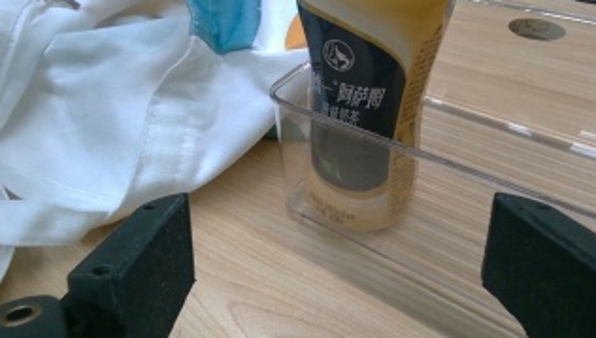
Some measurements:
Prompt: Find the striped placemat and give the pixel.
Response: I can't see the striped placemat here.

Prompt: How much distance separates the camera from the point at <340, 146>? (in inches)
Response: 7.1 inches

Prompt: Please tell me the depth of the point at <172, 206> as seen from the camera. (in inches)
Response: 3.5 inches

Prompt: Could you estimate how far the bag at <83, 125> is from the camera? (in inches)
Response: 10.9 inches

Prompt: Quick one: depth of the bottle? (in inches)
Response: 6.5 inches

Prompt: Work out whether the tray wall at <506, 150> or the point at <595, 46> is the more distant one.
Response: the point at <595, 46>

